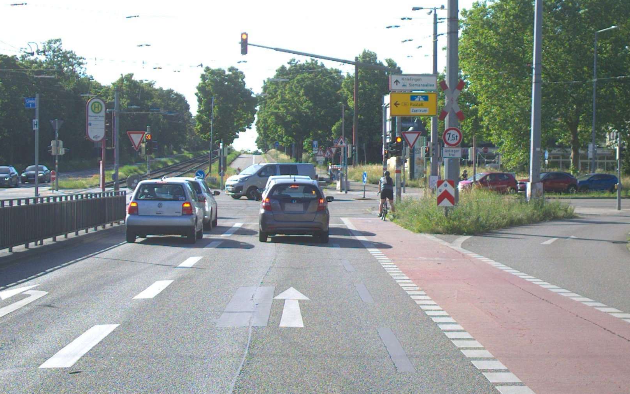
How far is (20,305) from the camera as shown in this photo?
15791 mm

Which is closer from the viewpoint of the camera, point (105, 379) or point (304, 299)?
point (105, 379)

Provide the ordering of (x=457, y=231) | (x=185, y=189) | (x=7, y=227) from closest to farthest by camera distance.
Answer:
(x=7, y=227)
(x=185, y=189)
(x=457, y=231)

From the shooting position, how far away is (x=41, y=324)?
13771 mm

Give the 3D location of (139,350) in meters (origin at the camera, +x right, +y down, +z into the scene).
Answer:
(-1.56, 1.35, 11.84)

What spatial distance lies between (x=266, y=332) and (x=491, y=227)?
26440 mm

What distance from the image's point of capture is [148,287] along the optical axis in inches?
733

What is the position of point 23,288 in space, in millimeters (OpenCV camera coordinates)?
(-3909, 1221, 17921)

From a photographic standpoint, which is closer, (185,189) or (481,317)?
(481,317)

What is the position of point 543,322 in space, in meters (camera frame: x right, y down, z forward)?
(2.53, 1.38, 14.72)

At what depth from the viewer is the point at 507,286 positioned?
1990 centimetres

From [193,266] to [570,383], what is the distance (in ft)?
43.9

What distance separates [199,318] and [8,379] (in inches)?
179

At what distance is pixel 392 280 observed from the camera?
2068 centimetres

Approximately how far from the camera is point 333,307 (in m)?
16.0

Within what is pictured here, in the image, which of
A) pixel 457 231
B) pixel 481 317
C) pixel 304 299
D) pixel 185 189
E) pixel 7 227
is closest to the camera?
pixel 481 317

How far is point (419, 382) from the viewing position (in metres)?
10.3

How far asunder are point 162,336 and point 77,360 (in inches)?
70.0

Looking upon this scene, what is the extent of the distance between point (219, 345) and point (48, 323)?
2.51 metres

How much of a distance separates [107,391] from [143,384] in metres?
0.46

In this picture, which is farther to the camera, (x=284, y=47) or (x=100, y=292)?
(x=284, y=47)

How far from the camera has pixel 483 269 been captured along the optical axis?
23.7 meters

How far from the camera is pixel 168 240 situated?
30700 mm
